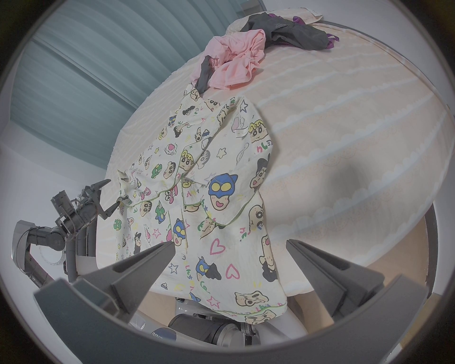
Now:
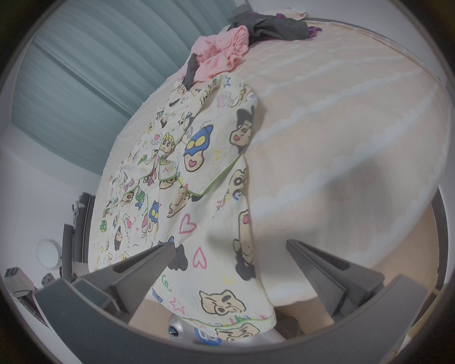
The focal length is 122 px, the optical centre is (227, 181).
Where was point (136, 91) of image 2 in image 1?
[141, 85]
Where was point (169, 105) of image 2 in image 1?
[182, 112]
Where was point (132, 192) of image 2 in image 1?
[150, 202]
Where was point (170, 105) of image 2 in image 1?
[183, 113]
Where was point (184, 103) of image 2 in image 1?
[198, 114]
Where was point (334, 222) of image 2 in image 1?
[329, 246]
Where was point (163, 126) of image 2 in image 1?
[176, 135]
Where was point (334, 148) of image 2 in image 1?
[339, 191]
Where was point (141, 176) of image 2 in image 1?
[161, 190]
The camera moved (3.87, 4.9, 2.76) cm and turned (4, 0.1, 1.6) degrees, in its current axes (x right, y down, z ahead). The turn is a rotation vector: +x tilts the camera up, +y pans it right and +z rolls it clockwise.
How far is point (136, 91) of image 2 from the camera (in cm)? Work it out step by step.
Match in image 1: (141, 85)
Lens distortion: too large to triangulate
Estimated depth ~ 101.4 cm
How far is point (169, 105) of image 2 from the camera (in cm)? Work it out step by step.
Match in image 1: (182, 112)
Lens distortion: too large to triangulate
Estimated depth ~ 31.8 cm
